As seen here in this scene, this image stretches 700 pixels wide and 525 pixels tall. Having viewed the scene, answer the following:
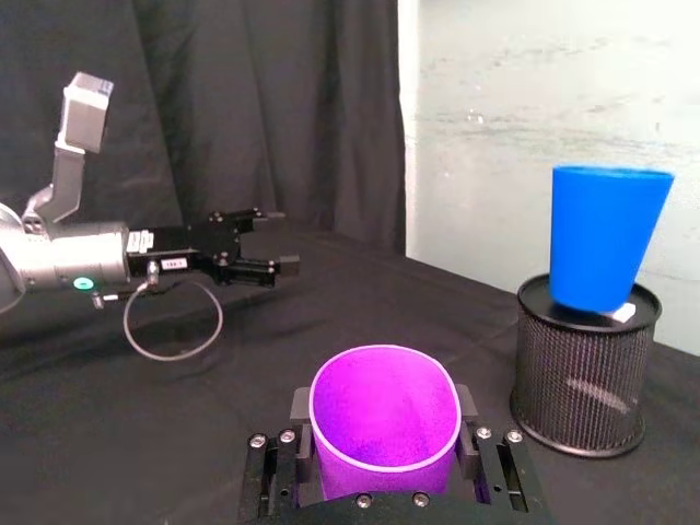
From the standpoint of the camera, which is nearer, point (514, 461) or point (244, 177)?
point (514, 461)

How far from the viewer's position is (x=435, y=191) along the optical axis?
3.223 ft

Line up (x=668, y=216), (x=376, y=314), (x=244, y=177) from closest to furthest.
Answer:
(x=376, y=314)
(x=668, y=216)
(x=244, y=177)

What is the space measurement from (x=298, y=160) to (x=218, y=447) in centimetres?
69.6

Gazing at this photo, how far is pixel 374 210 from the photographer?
1005mm

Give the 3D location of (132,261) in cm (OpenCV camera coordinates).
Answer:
(-18.8, -0.1, 37.3)

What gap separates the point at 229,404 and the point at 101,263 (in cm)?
16.1

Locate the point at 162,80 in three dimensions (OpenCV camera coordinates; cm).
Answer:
(-32.2, -31.6, 73.7)

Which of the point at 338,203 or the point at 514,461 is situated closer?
the point at 514,461

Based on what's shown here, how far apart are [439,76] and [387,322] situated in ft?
2.06

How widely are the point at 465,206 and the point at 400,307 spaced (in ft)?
1.61

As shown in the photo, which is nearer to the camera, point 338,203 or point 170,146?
point 170,146

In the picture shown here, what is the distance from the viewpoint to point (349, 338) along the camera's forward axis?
449 mm

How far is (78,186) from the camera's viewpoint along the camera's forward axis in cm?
32.4

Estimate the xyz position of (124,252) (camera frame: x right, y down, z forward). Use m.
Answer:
(-0.194, -0.010, 0.369)

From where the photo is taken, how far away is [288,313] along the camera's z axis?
1.688 ft

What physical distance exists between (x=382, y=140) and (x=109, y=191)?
553 mm

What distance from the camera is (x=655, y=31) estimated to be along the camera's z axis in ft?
1.90

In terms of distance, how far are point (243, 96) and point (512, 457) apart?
82.4 cm

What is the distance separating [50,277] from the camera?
0.35 meters

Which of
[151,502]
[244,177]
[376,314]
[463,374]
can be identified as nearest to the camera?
[151,502]

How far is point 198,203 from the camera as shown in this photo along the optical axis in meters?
0.84

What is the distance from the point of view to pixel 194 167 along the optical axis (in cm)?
81.4
